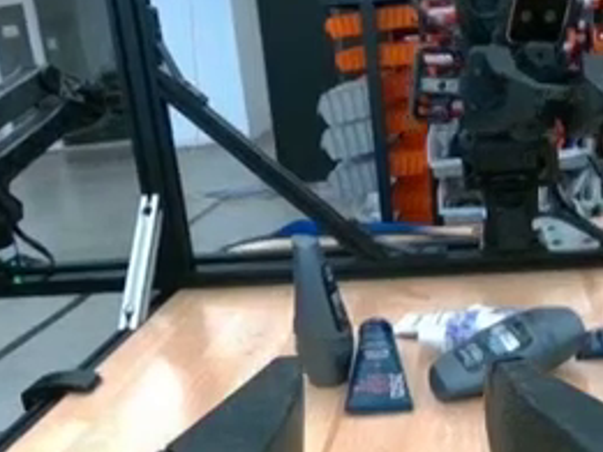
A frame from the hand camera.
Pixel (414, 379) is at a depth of 541 mm.
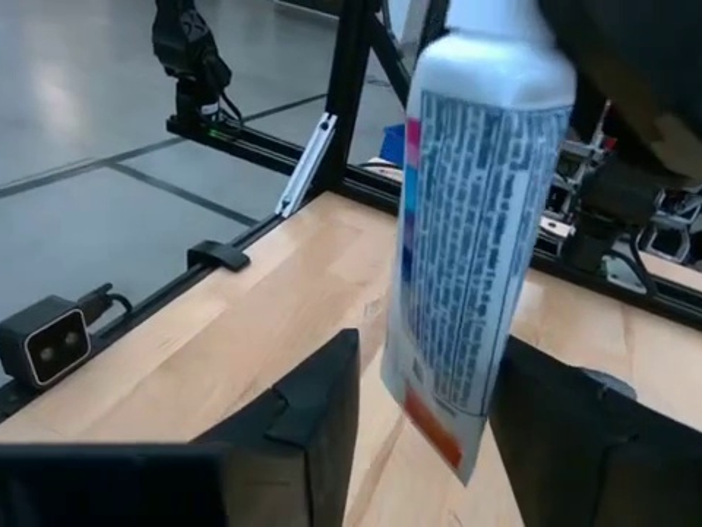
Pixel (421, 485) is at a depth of 323 mm.
